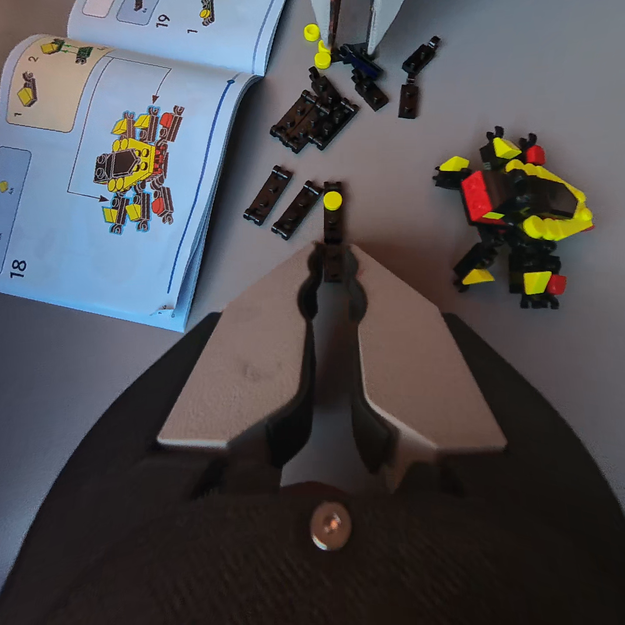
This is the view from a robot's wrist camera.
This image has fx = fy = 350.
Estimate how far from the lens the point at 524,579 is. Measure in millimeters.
47 millimeters
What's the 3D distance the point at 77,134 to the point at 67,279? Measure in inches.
2.4 inches
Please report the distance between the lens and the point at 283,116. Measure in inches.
6.3 inches
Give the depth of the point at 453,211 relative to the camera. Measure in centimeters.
15.1 centimeters
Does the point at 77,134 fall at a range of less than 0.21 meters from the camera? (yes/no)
yes
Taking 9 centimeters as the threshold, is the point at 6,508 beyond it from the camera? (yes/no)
yes
